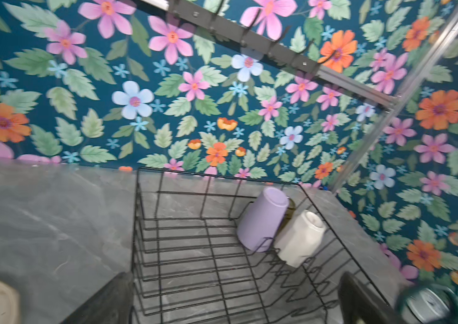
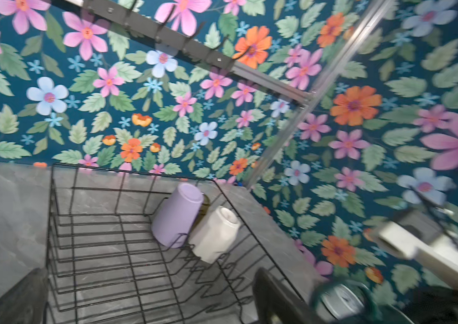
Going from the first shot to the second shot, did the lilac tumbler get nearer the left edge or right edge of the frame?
left edge

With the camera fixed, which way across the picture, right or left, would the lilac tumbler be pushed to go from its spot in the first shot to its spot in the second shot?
left

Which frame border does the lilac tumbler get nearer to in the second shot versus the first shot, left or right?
left

